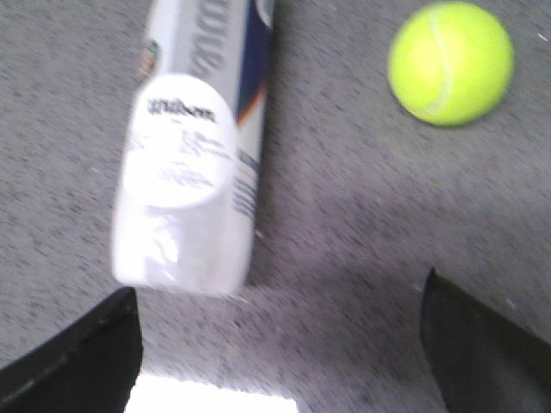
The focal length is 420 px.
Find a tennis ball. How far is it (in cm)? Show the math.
Pixel: (450, 56)
Opposite edges: (388, 63), (512, 63)
Apparent size = 512 − 388 = 124 px
Actual size ≈ 6.8 cm
Depth = focal length × actual size / apparent size = 420 × 6.8 / 124 = 23.0 cm
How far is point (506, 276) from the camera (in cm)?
24.8
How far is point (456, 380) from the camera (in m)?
0.10
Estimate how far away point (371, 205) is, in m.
0.27
